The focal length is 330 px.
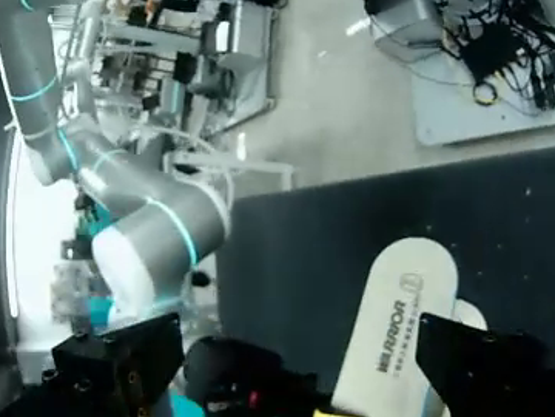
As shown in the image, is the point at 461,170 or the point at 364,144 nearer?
the point at 461,170

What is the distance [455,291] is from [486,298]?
158 millimetres

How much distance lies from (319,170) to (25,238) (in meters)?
4.201

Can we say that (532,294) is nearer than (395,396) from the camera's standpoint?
No

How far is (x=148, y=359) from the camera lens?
3.16 inches

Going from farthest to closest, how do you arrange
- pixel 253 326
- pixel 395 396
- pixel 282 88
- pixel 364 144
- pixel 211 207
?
pixel 282 88 > pixel 364 144 > pixel 253 326 > pixel 211 207 > pixel 395 396

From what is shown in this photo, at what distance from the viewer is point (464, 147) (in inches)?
37.85

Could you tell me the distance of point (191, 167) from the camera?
57.05 inches

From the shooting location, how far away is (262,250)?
2.050 feet

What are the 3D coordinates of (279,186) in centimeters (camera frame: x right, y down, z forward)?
(1.3, -12.0, 175.5)

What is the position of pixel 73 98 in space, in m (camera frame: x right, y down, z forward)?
(-0.886, -0.468, 1.148)

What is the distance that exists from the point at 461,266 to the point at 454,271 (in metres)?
0.160

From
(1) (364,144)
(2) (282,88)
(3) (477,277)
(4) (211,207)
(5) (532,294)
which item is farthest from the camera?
(2) (282,88)

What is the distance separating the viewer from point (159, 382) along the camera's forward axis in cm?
8.5

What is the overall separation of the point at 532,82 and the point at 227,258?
0.964 metres

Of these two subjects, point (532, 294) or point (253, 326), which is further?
point (253, 326)

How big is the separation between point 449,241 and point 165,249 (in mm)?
316

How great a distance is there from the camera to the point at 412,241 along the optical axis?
20.5cm

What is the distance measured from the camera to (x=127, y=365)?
0.228 ft

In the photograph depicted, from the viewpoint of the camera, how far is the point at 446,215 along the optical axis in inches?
12.91

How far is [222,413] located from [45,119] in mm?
503

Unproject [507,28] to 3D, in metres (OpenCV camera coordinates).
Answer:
(0.692, -0.552, 0.696)

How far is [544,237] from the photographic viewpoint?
0.235m
